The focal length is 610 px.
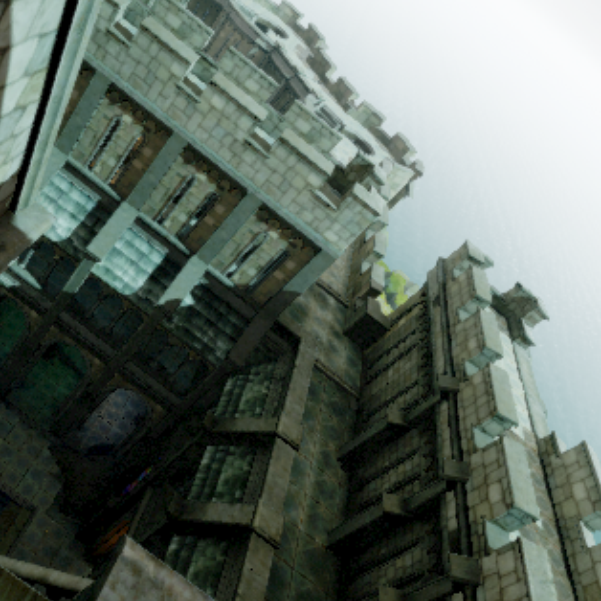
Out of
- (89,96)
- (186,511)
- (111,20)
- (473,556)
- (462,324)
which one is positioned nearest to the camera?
(473,556)

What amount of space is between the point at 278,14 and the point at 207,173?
43326 mm

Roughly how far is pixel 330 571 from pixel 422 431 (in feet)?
16.2

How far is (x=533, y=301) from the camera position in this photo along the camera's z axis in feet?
85.8

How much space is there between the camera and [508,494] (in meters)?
15.0

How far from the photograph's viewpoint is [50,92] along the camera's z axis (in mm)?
4188

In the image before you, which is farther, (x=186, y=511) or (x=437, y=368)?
(x=437, y=368)

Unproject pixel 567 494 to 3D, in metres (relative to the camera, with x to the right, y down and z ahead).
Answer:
(7.02, 5.23, 18.65)

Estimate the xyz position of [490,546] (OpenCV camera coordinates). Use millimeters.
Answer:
(3919, 5246, 14433)

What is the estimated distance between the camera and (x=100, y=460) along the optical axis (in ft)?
87.8

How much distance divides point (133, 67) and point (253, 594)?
15548 mm

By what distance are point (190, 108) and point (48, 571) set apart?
14.0 m

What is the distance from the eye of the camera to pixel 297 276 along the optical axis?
71.9ft

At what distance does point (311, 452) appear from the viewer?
20.8m

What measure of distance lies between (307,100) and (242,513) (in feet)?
116

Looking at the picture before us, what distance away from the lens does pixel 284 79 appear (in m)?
49.2

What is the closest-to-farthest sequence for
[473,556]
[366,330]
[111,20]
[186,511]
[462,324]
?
[473,556] < [186,511] < [111,20] < [462,324] < [366,330]

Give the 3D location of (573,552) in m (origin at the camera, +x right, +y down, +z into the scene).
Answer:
(6.63, 6.29, 17.33)

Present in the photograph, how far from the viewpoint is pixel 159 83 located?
18.9 metres

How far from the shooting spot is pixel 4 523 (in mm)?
22491

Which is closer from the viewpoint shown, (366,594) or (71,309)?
(366,594)

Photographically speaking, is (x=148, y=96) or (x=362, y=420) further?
(x=362, y=420)

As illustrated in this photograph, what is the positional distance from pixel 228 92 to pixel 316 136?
15.9 feet
